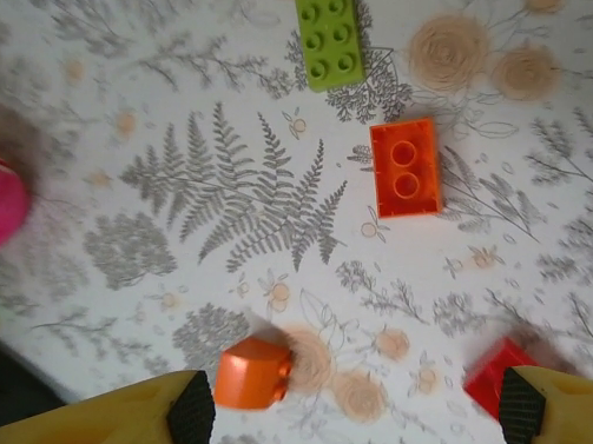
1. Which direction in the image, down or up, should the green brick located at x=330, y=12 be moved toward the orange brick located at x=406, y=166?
down
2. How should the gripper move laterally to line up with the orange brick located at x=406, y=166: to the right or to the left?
right
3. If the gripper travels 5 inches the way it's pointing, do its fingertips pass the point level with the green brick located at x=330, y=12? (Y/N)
N
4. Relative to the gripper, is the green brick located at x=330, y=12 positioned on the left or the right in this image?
left
